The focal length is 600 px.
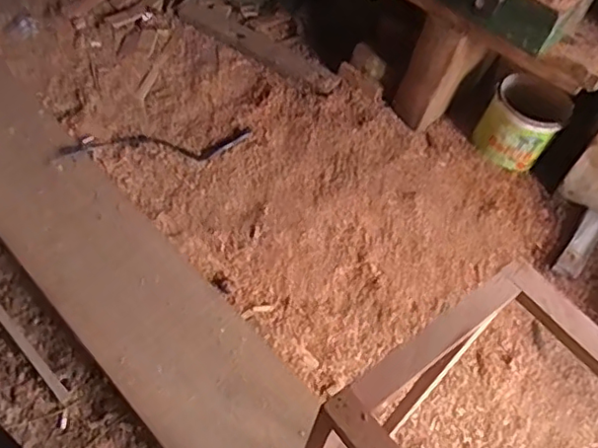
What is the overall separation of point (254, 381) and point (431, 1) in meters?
0.878

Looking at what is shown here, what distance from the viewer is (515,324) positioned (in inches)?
51.95

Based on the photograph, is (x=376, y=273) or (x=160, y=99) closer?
(x=376, y=273)

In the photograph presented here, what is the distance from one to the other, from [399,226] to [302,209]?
228mm

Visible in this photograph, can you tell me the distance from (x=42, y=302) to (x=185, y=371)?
0.368 metres

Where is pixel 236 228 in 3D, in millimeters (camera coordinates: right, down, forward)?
(-149, 11, 1405)

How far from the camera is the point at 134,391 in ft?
3.660

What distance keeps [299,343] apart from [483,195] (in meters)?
0.604

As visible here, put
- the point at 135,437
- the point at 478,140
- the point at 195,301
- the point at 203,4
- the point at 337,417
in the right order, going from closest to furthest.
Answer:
the point at 337,417
the point at 135,437
the point at 195,301
the point at 478,140
the point at 203,4

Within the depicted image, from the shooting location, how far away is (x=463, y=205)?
1475mm

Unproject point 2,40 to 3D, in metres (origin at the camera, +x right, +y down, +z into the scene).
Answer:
(-0.928, -0.572, 1.833)

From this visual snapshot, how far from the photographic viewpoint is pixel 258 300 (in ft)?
4.222

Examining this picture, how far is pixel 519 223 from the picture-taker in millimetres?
1474

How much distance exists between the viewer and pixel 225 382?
1.128m

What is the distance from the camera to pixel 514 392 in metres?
1.246

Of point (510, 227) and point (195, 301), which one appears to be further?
point (510, 227)

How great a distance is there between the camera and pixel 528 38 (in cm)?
120.6

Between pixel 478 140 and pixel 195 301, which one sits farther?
pixel 478 140

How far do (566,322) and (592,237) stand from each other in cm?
103.7

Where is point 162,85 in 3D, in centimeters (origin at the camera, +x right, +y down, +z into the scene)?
(-39.1, -39.4, 170.4)

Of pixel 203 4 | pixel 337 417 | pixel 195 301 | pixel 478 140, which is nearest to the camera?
pixel 337 417

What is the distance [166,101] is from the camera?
1.675 metres

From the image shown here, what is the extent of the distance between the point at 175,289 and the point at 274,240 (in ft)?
0.857
